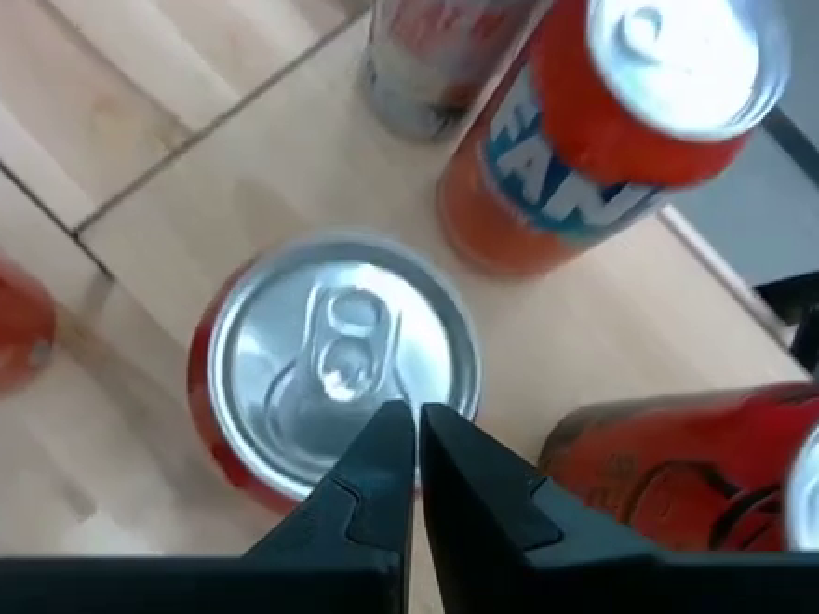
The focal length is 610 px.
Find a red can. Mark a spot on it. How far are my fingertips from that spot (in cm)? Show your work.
Where the fingertips would meet: at (429, 433), depth: about 10.9 cm
Red can: at (332, 380), depth: about 11.7 cm
Forward = object depth - fingertip depth = 11.7 - 10.9 = 0.8 cm
Right of the fingertips: about -1.8 cm
Down from the fingertips: about -0.9 cm
Distance = sqrt(forward^2 + right^2 + down^2) = sqrt(0.8^2 + (-1.8)^2 + (-0.9)^2) = 2.2 cm
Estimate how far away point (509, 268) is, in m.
0.240
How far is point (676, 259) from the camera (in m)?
0.276
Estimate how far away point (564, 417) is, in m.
0.254
